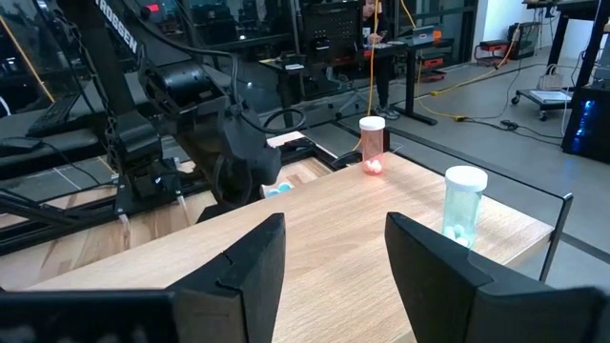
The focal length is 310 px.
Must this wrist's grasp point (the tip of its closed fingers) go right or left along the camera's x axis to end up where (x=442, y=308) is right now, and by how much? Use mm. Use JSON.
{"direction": "right", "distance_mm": 19}

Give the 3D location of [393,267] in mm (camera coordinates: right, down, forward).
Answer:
(26, 31, 98)

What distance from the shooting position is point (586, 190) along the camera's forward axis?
1843 mm

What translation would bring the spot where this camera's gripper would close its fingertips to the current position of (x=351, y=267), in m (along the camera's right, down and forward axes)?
(0.019, 0.055, 0.124)

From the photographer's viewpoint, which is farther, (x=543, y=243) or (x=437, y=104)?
(x=437, y=104)

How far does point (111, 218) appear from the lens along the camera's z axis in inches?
22.82

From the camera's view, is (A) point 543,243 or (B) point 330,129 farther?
(B) point 330,129

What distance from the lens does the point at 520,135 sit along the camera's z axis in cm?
256.4

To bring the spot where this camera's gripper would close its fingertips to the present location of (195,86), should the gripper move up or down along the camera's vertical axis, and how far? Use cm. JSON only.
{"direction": "up", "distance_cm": 12.4}

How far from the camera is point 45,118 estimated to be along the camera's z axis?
95.6cm

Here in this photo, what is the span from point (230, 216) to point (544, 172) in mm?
2397

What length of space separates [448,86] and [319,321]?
426.6 centimetres

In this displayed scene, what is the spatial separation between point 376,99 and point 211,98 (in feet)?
10.593

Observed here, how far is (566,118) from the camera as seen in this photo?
2.595 m

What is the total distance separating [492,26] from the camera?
178.57 inches

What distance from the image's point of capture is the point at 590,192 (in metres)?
1.821

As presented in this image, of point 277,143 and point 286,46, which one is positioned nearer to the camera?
point 277,143

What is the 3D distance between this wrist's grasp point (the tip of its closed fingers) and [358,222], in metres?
0.175

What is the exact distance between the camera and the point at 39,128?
0.879 metres

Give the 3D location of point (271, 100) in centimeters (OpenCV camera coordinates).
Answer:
(-44.4, -77.1, 338.9)

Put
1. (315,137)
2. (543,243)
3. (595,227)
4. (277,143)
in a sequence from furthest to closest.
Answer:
(315,137)
(595,227)
(277,143)
(543,243)

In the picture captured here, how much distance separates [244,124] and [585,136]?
2.689 meters

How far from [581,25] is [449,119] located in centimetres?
157.7

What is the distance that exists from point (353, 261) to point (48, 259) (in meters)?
0.541

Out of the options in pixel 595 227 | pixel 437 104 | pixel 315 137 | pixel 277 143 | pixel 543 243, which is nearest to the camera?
pixel 543 243

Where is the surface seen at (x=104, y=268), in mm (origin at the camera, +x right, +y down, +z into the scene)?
(-176, 83, 259)

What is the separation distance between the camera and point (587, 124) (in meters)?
2.128
